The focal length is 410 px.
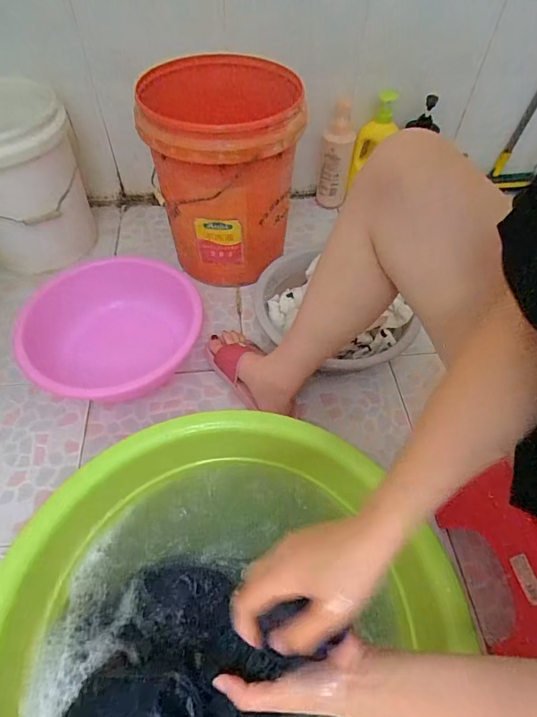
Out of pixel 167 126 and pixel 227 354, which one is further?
pixel 227 354

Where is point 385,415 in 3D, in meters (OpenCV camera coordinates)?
(0.216, 0.105, 0.758)

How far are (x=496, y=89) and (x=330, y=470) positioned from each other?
109.9cm

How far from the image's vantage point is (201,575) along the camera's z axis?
0.502 metres

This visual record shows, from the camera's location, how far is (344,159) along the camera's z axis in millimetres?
1042

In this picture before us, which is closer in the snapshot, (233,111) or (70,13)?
(70,13)

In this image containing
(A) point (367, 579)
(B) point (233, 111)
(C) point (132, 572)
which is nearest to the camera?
(A) point (367, 579)

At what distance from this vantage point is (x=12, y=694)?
0.401 metres

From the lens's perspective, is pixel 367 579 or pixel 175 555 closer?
pixel 367 579

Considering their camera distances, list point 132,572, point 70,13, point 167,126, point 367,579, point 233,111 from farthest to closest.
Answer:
1. point 233,111
2. point 70,13
3. point 167,126
4. point 132,572
5. point 367,579

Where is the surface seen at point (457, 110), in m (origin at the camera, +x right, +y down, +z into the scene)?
(0.480, -0.628, 1.040)

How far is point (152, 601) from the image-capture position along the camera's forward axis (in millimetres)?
483

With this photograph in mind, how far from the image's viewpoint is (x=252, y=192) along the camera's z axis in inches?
29.58

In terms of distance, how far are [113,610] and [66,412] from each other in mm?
374

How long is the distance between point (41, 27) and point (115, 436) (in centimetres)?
72.3

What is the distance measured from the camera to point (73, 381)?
0.781 meters

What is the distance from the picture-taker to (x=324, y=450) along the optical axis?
0.534 metres

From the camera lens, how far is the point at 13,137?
2.279 feet

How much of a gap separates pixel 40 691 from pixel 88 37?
1.049 meters

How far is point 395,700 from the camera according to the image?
12.32 inches

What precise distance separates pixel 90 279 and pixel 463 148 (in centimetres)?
102.8

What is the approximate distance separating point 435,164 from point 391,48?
29.6 centimetres

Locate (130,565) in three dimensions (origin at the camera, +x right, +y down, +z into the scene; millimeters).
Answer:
(-171, 256, 509)
